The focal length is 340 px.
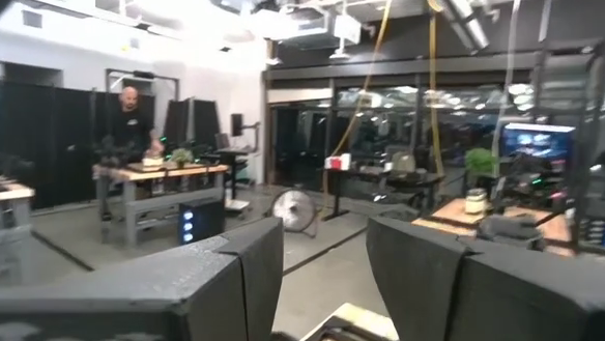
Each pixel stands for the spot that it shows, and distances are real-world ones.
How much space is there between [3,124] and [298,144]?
376.2cm

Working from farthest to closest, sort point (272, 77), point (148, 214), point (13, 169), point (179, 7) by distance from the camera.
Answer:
point (272, 77) → point (179, 7) → point (148, 214) → point (13, 169)

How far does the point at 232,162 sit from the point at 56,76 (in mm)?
2458

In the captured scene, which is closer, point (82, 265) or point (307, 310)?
point (307, 310)

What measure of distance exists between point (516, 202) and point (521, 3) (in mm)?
3214

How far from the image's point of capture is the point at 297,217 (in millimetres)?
4149

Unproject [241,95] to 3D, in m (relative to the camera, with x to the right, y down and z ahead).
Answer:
(-1.001, -1.230, 5.550)

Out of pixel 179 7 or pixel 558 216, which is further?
pixel 179 7

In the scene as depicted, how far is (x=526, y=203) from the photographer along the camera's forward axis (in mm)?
2611

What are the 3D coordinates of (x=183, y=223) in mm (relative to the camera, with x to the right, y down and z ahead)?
(-1251, 557, 3508)

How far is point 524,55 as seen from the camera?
438.1 centimetres

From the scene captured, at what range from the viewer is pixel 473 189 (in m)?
2.392

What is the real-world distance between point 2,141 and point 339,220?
13.622 ft

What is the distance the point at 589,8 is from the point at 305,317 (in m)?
4.788

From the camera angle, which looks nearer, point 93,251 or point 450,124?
point 93,251

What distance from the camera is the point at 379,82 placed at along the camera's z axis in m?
5.169

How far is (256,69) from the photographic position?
5704 millimetres

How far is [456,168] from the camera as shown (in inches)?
182.33

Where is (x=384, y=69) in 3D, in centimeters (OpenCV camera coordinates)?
(125.1, -152.7, 514.8)

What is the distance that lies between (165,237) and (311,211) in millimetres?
1726

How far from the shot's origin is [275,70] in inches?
229.97

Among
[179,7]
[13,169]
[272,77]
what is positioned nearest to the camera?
[13,169]

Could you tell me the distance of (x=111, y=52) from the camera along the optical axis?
180.34 inches
